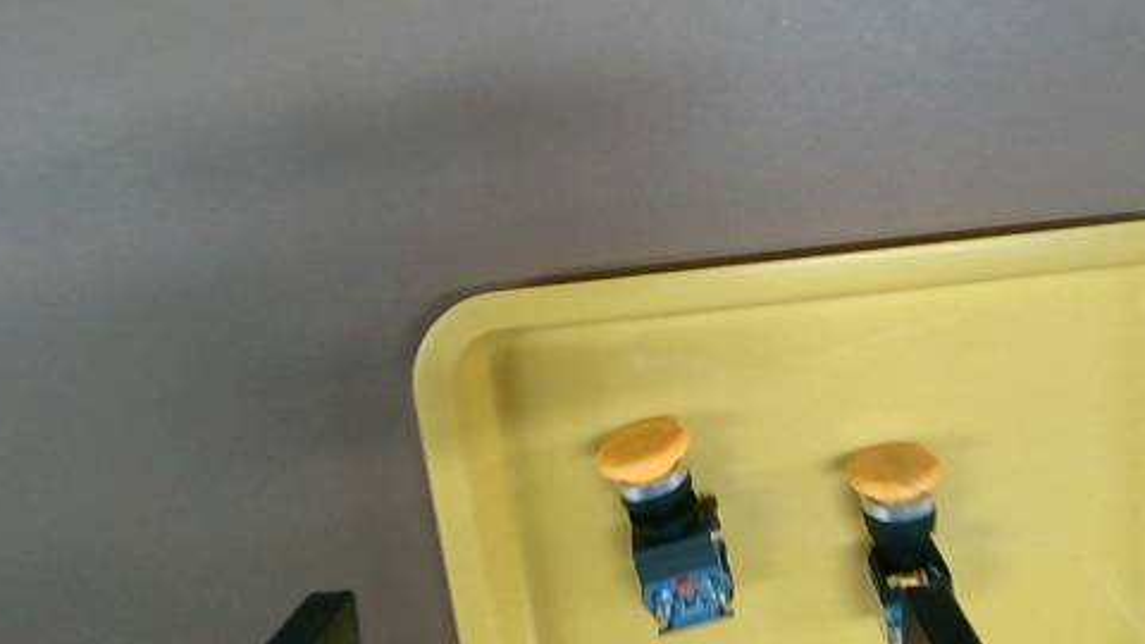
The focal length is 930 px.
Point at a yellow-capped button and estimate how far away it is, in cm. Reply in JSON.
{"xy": [642, 454], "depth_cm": 35.9}
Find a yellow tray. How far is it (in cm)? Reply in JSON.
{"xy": [1086, 370], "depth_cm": 38.3}
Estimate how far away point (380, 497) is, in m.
0.384
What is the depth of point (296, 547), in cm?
38.7
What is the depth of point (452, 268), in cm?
36.3
